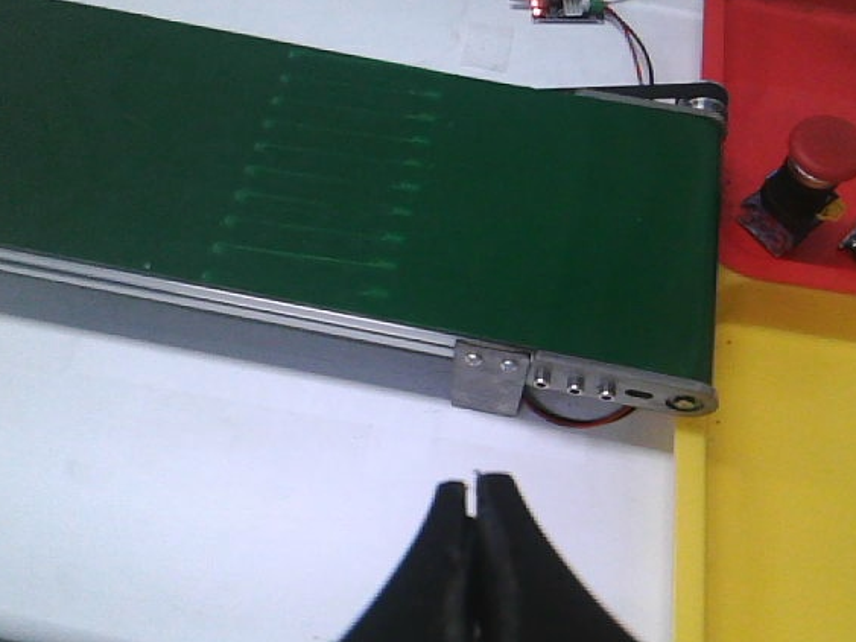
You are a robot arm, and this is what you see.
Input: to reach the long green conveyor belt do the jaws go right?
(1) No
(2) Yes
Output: 1
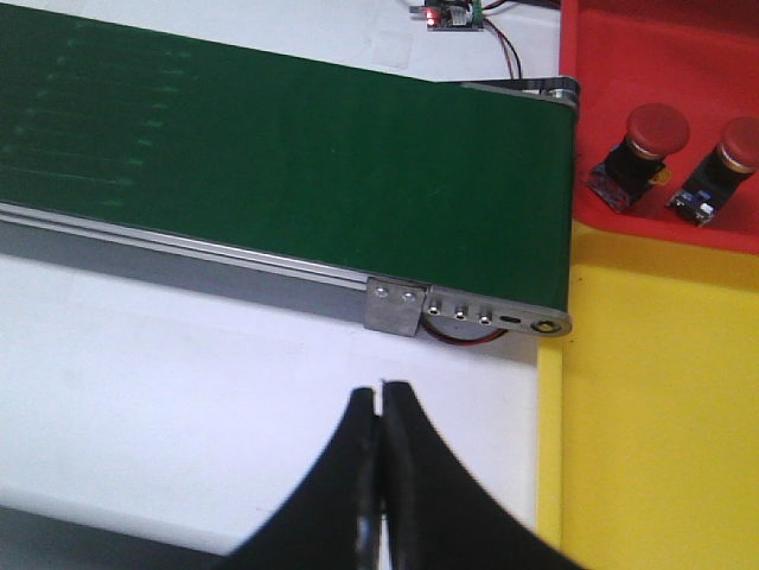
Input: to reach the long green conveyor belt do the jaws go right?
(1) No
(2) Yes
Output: 1
